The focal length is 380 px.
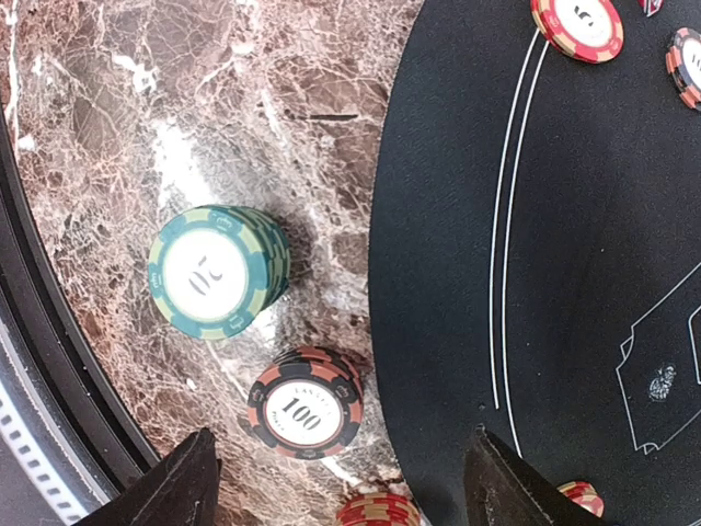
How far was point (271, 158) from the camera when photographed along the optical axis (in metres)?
0.130

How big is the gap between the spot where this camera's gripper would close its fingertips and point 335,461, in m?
0.061

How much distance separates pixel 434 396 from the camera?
13.6cm

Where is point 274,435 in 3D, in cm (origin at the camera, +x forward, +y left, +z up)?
(12.2, 2.3, -6.1)

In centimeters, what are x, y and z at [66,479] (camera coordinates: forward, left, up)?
(15.5, 16.2, -12.8)

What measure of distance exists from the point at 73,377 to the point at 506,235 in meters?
0.204

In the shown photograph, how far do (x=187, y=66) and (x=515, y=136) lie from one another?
0.129 meters

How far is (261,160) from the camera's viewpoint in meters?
0.131

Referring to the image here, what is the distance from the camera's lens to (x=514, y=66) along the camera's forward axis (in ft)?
0.387

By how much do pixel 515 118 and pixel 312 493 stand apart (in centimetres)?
17.7

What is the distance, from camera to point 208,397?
144 mm

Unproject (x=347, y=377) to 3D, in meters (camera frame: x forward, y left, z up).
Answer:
(0.123, -0.002, -0.038)

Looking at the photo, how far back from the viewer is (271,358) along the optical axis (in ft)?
0.459

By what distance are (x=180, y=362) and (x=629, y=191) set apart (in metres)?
0.199

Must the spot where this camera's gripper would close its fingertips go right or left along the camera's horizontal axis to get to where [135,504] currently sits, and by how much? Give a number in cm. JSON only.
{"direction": "left", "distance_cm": 4.1}

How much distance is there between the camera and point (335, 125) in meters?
0.128

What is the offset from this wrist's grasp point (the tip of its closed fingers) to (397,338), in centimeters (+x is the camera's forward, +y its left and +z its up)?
(4.0, -2.0, 2.5)

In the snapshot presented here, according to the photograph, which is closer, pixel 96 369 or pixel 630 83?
pixel 630 83

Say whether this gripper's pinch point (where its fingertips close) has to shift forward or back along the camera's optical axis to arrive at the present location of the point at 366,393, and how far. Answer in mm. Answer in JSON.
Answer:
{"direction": "forward", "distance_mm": 46}

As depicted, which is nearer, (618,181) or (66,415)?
(618,181)

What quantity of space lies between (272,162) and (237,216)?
34 mm

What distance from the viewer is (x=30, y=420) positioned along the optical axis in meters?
0.150

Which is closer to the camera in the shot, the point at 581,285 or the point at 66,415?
the point at 581,285

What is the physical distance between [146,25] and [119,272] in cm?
10.8

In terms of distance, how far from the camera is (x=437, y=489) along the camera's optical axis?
0.142m
